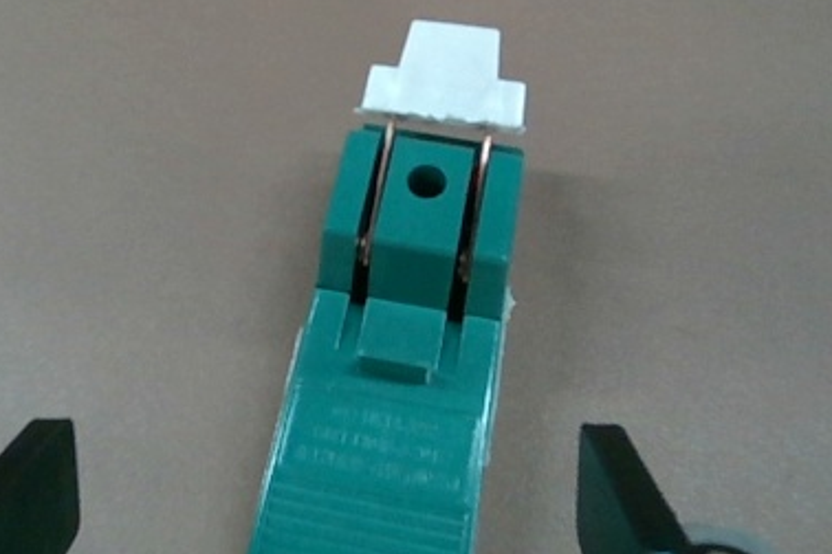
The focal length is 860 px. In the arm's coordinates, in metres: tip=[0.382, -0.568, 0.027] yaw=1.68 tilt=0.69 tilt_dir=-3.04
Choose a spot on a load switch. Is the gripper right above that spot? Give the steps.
Load switch: at (395, 372)
Where the gripper would land: (329, 481)
Offset right in the image ≈ 0.013 m
Offset up in the image ≈ 0.022 m
Image right, in the arm's axes = (cos(yaw), sin(yaw)) = (cos(1.68), sin(1.68)) = (-0.109, 0.994)
Image up, in the arm's axes = (-sin(yaw), cos(yaw)) = (-0.994, -0.109)
Move = offset right * image right + offset up * image up = 0.013 * (-0.109, 0.994) + 0.022 * (-0.994, -0.109) = (-0.023, 0.011) m
Target = tip + move = (0.382, -0.568) + (-0.023, 0.011) = (0.359, -0.557) m
Distance to move = sqrt((-0.023)^2 + 0.011^2) = 0.025 m
Lined up (within 0.02 m)? 0.025 >= 0.02, so no
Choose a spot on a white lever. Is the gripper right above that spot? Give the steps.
White lever: at (445, 80)
Where the gripper would land: (329, 481)
Offset right in the image ≈ 0.026 m
Offset up in the image ≈ 0.086 m
Image right, in the arm's axes = (cos(yaw), sin(yaw)) = (cos(1.68), sin(1.68)) = (-0.109, 0.994)
Image up, in the arm's axes = (-sin(yaw), cos(yaw)) = (-0.994, -0.109)
Move = offset right * image right + offset up * image up = 0.026 * (-0.109, 0.994) + 0.086 * (-0.994, -0.109) = (-0.088, 0.016) m
Target = tip + move = (0.382, -0.568) + (-0.088, 0.016) = (0.294, -0.552) m
Distance to move = sqrt((-0.088)^2 + 0.016^2) = 0.089 m
Lined up (within 0.02 m)? 0.089 >= 0.02, so no
